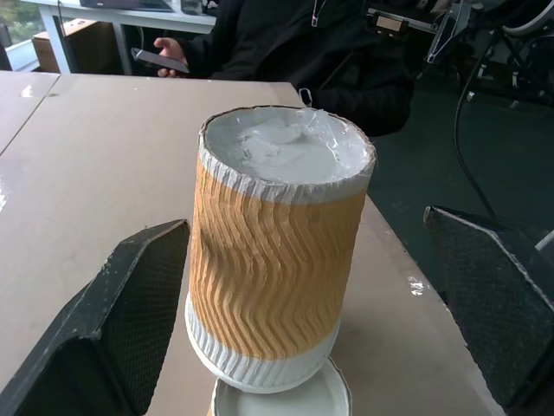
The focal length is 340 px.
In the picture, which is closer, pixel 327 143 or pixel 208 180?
pixel 208 180

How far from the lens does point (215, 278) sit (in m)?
0.113

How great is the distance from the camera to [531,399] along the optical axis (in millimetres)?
62

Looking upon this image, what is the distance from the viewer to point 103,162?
0.371m

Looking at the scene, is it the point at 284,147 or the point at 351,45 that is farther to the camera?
the point at 351,45

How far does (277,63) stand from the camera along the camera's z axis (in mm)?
804

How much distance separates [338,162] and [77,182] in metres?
0.314

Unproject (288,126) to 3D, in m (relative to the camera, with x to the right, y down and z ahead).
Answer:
(0.005, -0.033, 0.137)

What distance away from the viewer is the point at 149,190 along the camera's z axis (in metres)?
0.342

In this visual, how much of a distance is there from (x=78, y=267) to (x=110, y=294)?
234 mm

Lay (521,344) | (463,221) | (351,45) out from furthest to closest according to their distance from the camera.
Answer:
1. (351,45)
2. (463,221)
3. (521,344)

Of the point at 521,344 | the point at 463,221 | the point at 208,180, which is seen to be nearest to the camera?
the point at 521,344

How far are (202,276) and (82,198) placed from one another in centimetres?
25.9

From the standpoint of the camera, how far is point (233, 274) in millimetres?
109

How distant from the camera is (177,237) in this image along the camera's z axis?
0.306 ft

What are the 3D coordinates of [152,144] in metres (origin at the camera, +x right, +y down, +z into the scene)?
(-0.149, -0.078, 0.412)

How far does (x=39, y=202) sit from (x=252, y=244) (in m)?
0.296

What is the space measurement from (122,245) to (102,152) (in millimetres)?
359

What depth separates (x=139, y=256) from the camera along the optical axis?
0.230 feet

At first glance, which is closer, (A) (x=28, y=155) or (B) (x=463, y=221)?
(B) (x=463, y=221)

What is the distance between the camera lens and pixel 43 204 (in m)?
0.309

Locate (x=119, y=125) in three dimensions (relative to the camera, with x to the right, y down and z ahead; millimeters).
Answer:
(-203, -109, 442)

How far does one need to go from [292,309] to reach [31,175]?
13.53 inches
